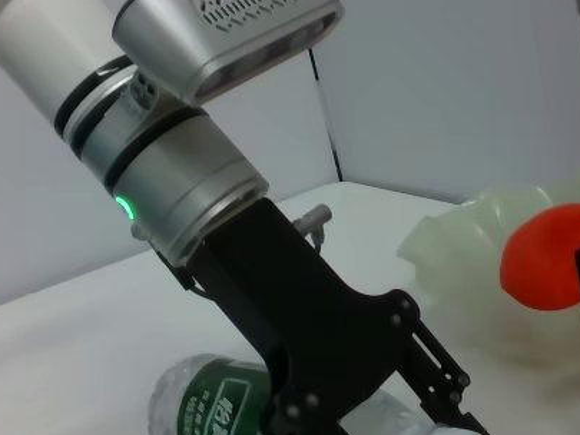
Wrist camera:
Seen from the camera, the spot at pixel (305, 128) lies further off than the spot at pixel (320, 381) by about 25.4 inches.
The real-world distance between the spot at pixel (305, 128) and the spot at pixel (398, 239) is approximately 10.3 inches.
Comparing the spot at pixel (340, 239) with the spot at pixel (249, 355), the nearer to the camera is the spot at pixel (249, 355).
By my estimate, the spot at pixel (291, 312) is 13.5 inches from the camera.
Behind the spot at pixel (288, 364), at a greater camera distance, sits the spot at pixel (398, 239), by 16.6 inches.
The distance from the spot at pixel (320, 381) to the spot at pixel (288, 364) is 0.6 inches.
